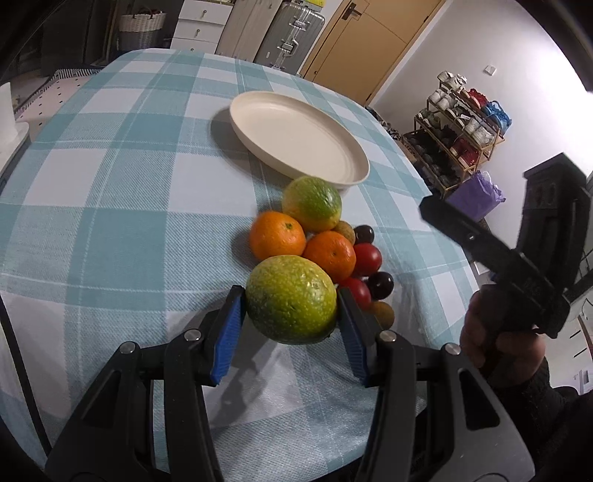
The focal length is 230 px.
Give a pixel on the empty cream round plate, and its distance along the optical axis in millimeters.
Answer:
(297, 137), 330 millimeters

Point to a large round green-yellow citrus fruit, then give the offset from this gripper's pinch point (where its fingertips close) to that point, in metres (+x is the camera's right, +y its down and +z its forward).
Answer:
[292, 299], offset (0.001, -0.005, -0.032)

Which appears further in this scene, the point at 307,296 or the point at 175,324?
the point at 175,324

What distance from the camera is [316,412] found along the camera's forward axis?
0.132m

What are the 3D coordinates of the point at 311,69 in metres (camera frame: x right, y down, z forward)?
(0.228, -1.806, 2.068)

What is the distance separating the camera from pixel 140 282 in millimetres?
134

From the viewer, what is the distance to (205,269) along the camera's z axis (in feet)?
0.539

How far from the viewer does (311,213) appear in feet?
0.601

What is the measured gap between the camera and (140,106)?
0.762 ft

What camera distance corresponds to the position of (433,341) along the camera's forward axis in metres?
0.226

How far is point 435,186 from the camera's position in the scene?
5.460 ft

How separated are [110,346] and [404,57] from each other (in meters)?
3.240

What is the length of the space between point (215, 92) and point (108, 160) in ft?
0.771

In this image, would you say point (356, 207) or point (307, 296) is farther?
point (356, 207)

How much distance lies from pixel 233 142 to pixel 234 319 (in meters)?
0.234

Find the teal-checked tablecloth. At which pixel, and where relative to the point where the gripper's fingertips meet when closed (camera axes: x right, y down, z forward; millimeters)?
[111, 208], offset (-153, -55, 20)

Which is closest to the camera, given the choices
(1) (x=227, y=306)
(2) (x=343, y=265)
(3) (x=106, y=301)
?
(1) (x=227, y=306)

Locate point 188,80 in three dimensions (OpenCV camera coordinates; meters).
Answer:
(-0.187, -0.277, 0.319)

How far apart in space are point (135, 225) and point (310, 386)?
18.8 centimetres

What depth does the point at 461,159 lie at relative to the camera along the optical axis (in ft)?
4.541
